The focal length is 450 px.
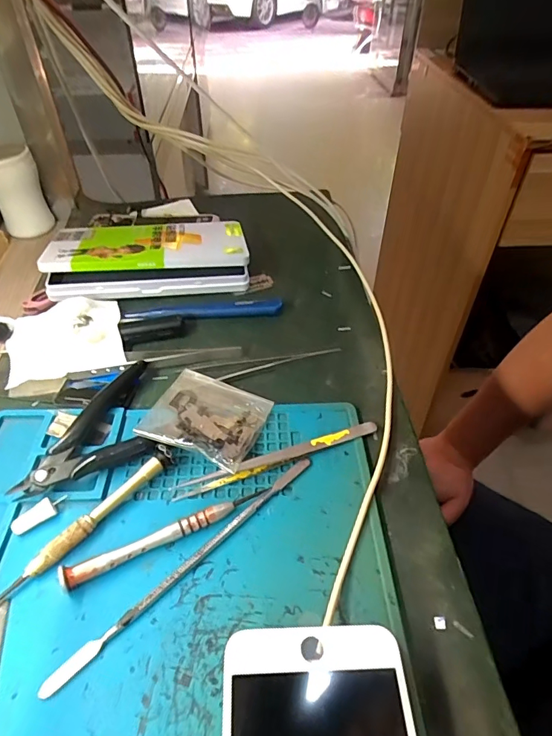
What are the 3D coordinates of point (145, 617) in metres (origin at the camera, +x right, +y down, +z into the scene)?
(-0.064, 0.123, 0.222)

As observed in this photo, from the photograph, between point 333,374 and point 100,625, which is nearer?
point 100,625

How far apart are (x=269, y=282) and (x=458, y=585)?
28.7 cm

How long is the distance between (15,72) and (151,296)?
274 millimetres

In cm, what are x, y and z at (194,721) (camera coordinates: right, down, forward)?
(-3.5, 15.1, 19.4)

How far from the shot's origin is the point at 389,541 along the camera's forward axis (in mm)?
251

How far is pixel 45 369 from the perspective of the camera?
33.6cm

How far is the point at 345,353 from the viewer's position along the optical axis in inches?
13.67

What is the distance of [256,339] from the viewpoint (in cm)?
37.2

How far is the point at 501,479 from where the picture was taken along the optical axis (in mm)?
1136

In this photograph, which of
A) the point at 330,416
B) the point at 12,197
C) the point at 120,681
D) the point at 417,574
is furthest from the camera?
the point at 12,197

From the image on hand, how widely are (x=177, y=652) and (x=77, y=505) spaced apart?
4.04 inches

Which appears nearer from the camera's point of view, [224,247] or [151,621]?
[151,621]

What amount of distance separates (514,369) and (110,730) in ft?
1.404

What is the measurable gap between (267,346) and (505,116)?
0.600 meters

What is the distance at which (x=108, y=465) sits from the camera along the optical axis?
0.905 feet

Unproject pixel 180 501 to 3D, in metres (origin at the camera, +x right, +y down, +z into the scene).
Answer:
(-0.056, 0.078, 0.266)

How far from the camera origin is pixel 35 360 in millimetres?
341

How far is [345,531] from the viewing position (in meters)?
0.253

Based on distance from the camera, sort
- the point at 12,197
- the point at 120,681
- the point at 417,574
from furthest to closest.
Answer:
1. the point at 12,197
2. the point at 417,574
3. the point at 120,681

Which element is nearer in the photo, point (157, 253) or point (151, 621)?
point (151, 621)

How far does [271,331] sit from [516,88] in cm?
69.4

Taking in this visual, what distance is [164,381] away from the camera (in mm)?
340
